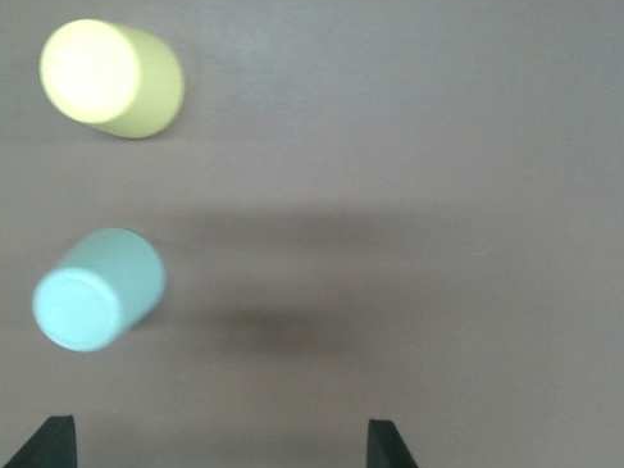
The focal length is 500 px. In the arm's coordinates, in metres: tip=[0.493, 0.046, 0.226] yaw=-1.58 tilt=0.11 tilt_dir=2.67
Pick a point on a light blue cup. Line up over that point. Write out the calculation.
Light blue cup: at (106, 284)
Going straight down, the gripper lands at: (256, 265)
Offset right in the image ≈ -0.092 m
Offset up in the image ≈ 0.007 m, ignoring height (the point only appears below the landing spot because of the viewpoint)
Image right, in the arm's axes = (cos(yaw), sin(yaw)) = (cos(-1.58), sin(-1.58)) = (-0.009, -1.000)
Image up, in the arm's axes = (-sin(yaw), cos(yaw)) = (1.000, -0.009)
Move = offset right × image right + offset up × image up = -0.092 × (-0.009, -1.000) + 0.007 × (1.000, -0.009) = (0.008, 0.092) m
Target = tip + move = (0.493, 0.046) + (0.008, 0.092) = (0.501, 0.138) m
Length of the move = √(0.008² + 0.092²) = 0.092 m
Lined up to begin with (within 0.02 m)? 0.092 ≥ 0.02, so no
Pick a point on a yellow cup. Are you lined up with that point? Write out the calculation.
Yellow cup: at (112, 76)
Going straight down, the gripper lands at: (256, 265)
Offset right in the image ≈ -0.076 m
Offset up in the image ≈ 0.131 m
Image right, in the arm's axes = (cos(yaw), sin(yaw)) = (cos(-1.58), sin(-1.58)) = (-0.009, -1.000)
Image up, in the arm's axes = (-sin(yaw), cos(yaw)) = (1.000, -0.009)
Move = offset right × image right + offset up × image up = -0.076 × (-0.009, -1.000) + 0.131 × (1.000, -0.009) = (0.132, 0.075) m
Target = tip + move = (0.493, 0.046) + (0.132, 0.075) = (0.625, 0.121) m
Length of the move = √(0.132² + 0.075²) = 0.152 m
Lined up (within 0.02 m)? 0.152 ≥ 0.02, so no
